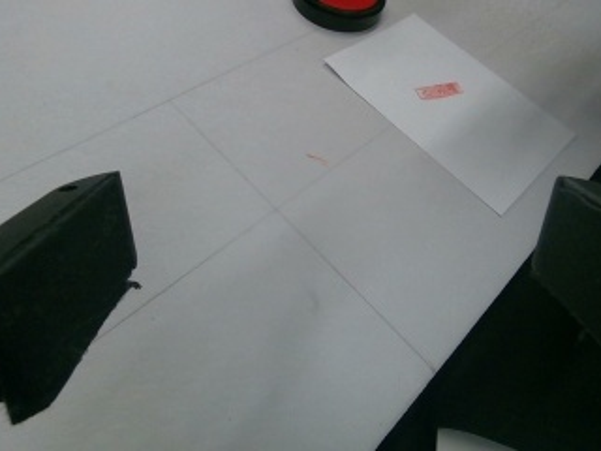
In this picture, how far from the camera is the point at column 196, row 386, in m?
0.163 metres
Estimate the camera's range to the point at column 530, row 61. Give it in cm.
31.1 centimetres
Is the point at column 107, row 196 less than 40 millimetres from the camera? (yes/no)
no
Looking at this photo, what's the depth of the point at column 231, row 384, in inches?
6.5 inches
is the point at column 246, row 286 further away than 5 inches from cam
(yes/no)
yes
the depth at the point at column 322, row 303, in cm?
18.9 centimetres
